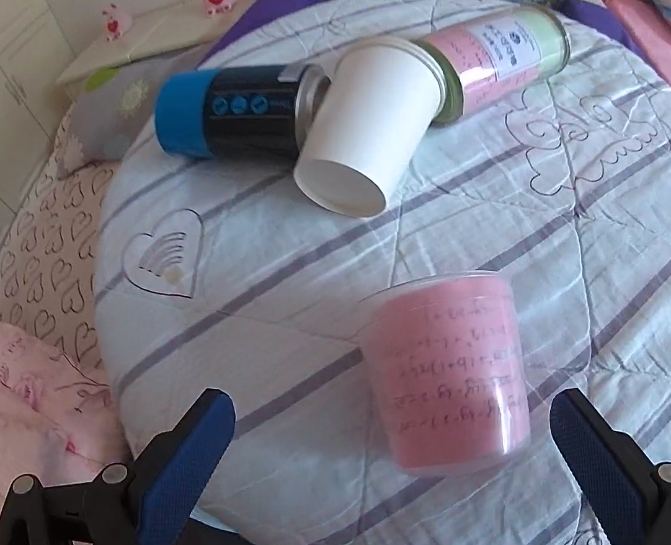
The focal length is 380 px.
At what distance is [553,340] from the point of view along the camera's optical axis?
0.168m

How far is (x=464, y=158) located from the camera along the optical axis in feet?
0.762

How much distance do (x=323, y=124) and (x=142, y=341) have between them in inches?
6.30

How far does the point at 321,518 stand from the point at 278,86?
22.9cm

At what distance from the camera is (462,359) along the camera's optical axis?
122 millimetres

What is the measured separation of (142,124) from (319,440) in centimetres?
103.0

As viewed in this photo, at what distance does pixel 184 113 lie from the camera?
0.221 meters

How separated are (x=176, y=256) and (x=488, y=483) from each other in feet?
0.707

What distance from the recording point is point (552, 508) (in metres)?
0.130

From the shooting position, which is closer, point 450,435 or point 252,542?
point 450,435

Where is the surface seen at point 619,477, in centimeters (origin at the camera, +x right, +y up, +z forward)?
(6.1, -4.6, 5.7)

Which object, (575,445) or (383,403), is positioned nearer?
(575,445)

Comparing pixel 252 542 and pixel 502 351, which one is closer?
pixel 502 351

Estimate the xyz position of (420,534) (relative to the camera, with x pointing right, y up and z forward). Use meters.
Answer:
(0.034, -0.117, 0.139)

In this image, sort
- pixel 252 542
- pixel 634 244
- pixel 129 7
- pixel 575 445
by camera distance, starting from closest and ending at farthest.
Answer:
1. pixel 575 445
2. pixel 252 542
3. pixel 634 244
4. pixel 129 7

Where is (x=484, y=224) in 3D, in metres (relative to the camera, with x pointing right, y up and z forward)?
(0.085, 0.028, 0.207)

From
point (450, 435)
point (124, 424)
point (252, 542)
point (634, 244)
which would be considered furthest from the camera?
point (124, 424)

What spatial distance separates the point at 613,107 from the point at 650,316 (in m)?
0.198

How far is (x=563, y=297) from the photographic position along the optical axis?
177 mm

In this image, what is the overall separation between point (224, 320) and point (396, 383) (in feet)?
0.362

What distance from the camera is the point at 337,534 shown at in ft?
0.480

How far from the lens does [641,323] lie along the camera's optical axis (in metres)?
0.158

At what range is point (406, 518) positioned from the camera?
0.469 ft
